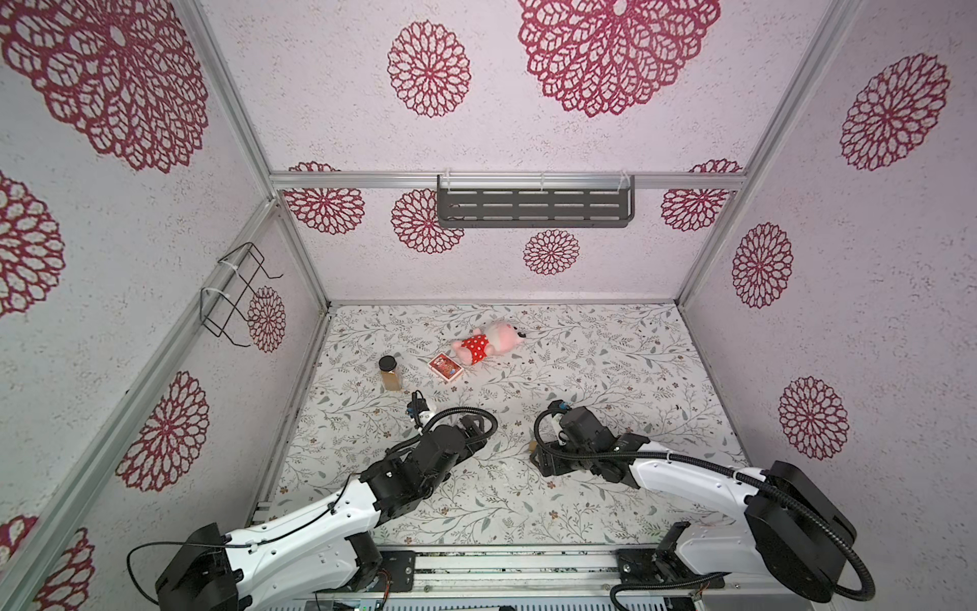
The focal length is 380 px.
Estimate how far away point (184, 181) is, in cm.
70.3
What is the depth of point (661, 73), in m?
0.79
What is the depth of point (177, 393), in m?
0.69
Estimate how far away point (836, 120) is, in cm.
73.4
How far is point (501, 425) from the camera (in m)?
0.96
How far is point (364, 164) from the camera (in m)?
0.93
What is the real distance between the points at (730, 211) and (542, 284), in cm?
54.9
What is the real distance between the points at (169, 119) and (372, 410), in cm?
70.9
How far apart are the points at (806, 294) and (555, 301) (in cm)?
64.8
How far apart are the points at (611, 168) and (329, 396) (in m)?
0.94
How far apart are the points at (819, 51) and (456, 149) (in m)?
0.75
